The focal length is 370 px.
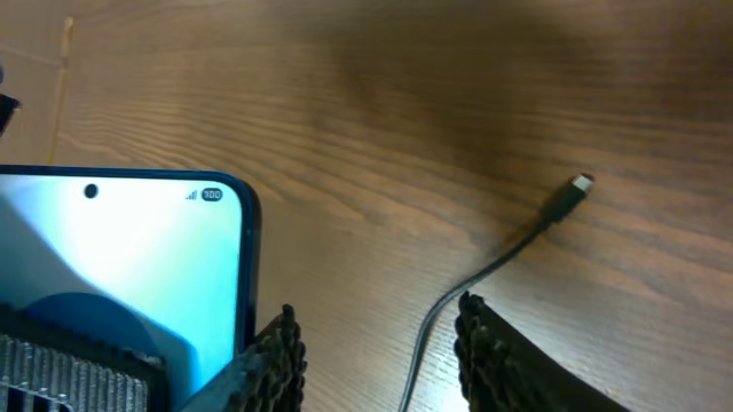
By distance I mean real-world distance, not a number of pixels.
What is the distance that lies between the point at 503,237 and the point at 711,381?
112mm

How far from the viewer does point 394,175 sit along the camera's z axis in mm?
269

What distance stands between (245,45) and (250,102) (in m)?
0.061

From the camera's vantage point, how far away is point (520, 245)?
21.8cm

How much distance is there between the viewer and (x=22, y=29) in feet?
1.987

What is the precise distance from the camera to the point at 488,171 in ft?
0.763

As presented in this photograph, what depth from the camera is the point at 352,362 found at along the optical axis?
0.919ft

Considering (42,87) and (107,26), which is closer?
(107,26)

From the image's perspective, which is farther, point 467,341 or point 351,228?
point 351,228

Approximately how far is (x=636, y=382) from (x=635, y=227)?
0.078 metres

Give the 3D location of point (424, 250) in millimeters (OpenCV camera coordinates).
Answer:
(42, 31, 253)

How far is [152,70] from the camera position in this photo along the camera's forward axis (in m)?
0.473

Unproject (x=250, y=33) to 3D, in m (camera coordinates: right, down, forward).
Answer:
(-0.113, -0.170, 0.369)

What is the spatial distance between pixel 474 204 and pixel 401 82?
10.4 centimetres

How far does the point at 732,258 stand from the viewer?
0.169m

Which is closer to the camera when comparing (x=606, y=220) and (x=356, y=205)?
(x=606, y=220)

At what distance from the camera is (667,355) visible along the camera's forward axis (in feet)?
0.590
